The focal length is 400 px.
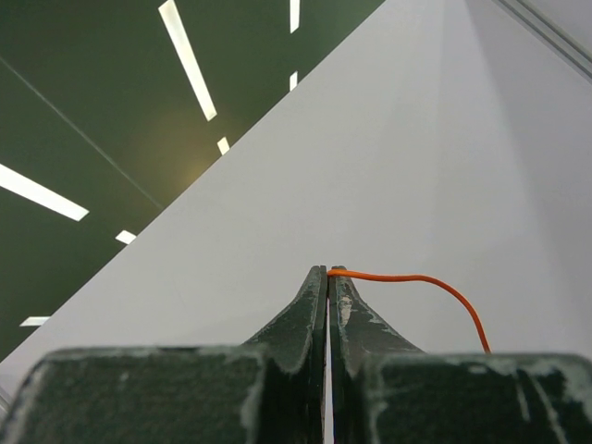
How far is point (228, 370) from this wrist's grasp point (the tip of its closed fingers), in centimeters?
11.7

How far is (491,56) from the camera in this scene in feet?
2.633

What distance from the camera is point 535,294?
0.705m

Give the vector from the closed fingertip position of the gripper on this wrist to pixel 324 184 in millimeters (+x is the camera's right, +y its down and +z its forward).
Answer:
(42, -89, 600)

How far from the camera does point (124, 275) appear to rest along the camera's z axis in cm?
71.8

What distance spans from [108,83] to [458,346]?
3.048 feet

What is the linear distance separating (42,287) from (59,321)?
8.93 inches

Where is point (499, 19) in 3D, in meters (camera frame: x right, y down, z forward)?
(0.439, -0.438, 0.821)

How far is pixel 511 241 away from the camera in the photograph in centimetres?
72.5

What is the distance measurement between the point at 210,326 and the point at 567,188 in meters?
0.731

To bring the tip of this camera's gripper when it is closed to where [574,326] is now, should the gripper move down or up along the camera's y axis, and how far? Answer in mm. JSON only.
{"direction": "down", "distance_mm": 175}

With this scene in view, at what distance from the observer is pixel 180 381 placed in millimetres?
33

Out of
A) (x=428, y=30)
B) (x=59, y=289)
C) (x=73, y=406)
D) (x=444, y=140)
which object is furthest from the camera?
(x=59, y=289)

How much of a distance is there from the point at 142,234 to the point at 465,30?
2.514 ft

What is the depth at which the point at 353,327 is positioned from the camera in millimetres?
87

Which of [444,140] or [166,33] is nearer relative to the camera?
[444,140]

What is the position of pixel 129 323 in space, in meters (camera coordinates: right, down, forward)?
(-0.278, 0.171, 0.702)

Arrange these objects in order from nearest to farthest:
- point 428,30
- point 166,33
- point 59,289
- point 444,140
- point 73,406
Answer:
point 73,406
point 444,140
point 428,30
point 59,289
point 166,33

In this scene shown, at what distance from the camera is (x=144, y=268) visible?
0.720 metres

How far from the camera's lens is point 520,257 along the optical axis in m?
0.719

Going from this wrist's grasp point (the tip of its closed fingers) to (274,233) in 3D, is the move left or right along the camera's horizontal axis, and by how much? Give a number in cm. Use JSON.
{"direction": "left", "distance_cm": 5.0}

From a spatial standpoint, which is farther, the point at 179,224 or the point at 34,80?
the point at 34,80

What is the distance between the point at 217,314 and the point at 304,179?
0.285 metres

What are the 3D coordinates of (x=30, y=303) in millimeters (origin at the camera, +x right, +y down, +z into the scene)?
(-548, 170, 878)

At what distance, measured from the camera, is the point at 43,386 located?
0.111 feet

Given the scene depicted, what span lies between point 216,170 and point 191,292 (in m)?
0.224

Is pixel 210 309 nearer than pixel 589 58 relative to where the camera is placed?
Yes
